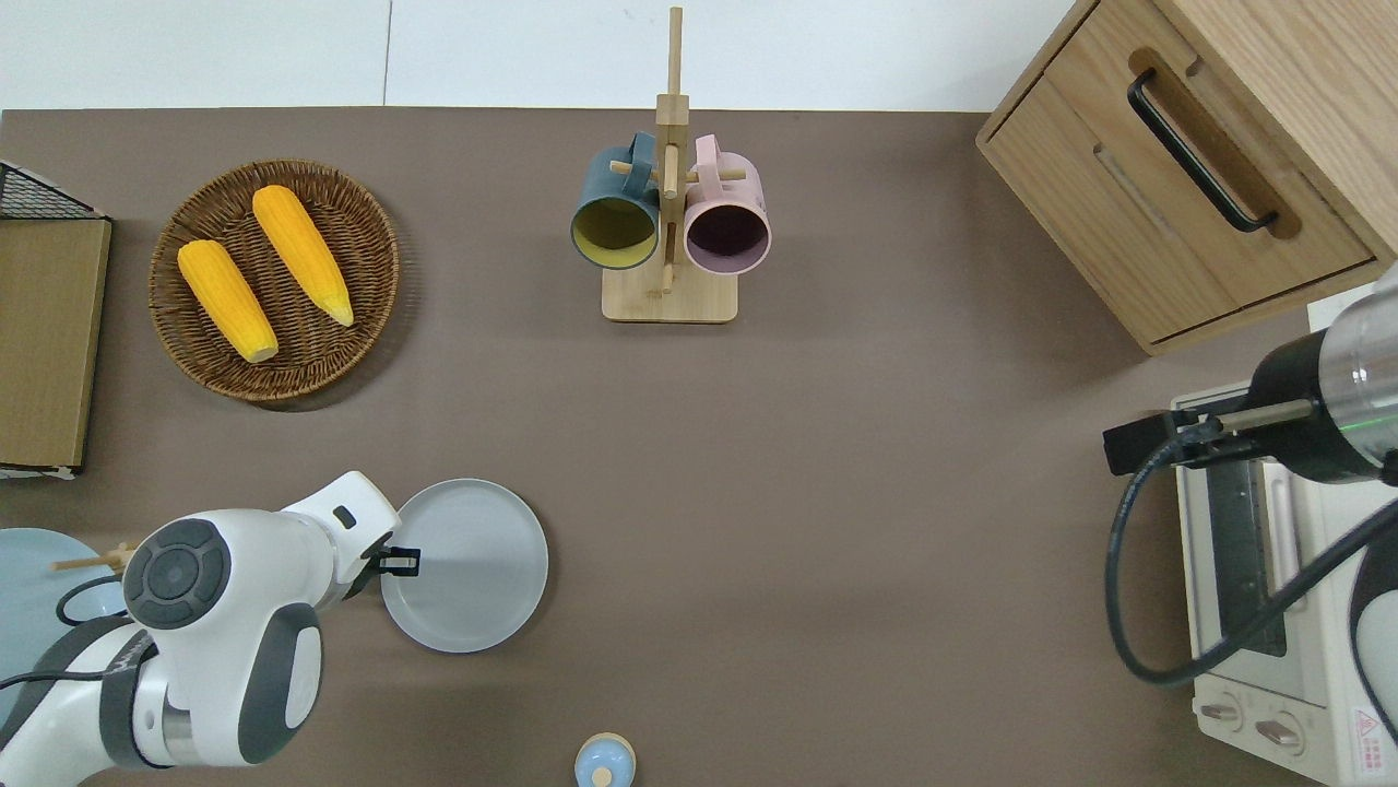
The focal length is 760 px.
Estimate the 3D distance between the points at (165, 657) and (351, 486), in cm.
18.9
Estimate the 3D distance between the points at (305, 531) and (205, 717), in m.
0.14
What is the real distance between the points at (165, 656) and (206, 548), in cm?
7.2
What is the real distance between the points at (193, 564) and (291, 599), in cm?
8.2
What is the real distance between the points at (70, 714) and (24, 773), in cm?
3.7
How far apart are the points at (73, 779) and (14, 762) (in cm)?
4.9
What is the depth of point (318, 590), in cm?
59.8
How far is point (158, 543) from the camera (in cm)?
48.9
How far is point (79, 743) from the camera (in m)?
0.49
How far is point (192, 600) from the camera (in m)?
0.48
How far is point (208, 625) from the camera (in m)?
0.48
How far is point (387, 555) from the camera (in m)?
0.73
